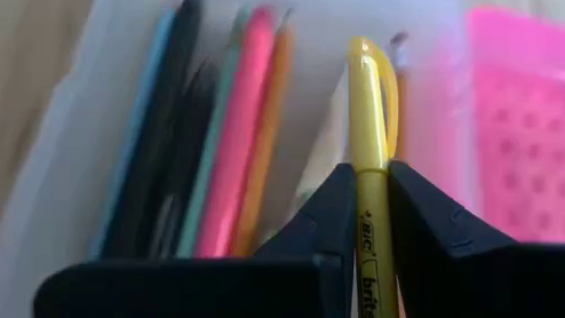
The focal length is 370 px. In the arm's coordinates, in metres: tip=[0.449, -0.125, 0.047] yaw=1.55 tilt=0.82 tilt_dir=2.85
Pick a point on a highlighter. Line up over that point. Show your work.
Highlighter: at (372, 171)
Spot straight below the gripper: (326, 205)
Error right in the image ≈ -0.003 m
Error up in the image ≈ -0.001 m
Image right, in the arm's axes = (cos(yaw), sin(yaw)) = (cos(1.55), sin(1.55)) = (0.021, 1.000)
Image up, in the arm's axes = (-sin(yaw), cos(yaw)) = (-1.000, 0.021)
Move = error right * image right + error up * image up = -0.003 * (0.021, 1.000) + (-0.001) * (-1.000, 0.021) = (0.001, -0.003) m
New position = tip + move = (0.449, -0.125) + (0.001, -0.003) = (0.450, -0.128) m
Length of the move = sqrt(0.001^2 + (-0.003)^2) = 0.003 m
Already lined up (within 0.02 m)? 0.003 < 0.02, so yes
